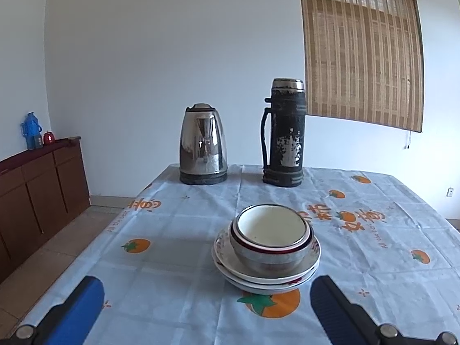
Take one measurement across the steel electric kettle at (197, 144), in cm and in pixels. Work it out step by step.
Actual size ≈ 14.4 cm
Edge pixels: (179, 145), (224, 143)
Apparent size = √((224 - 179)² + (145 - 143)²) = 45 px
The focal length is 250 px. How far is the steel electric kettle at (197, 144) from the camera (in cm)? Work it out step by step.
Depth = focal length · actual size / apparent size = 250 · 14.4 / 45 = 80.0 cm
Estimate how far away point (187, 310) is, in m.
0.34
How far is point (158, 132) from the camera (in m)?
2.14
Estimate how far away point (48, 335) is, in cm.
6.3
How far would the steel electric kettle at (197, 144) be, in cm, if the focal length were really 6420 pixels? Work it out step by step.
Depth = focal length · actual size / apparent size = 6420 · 14.4 / 45 = 2054.4 cm
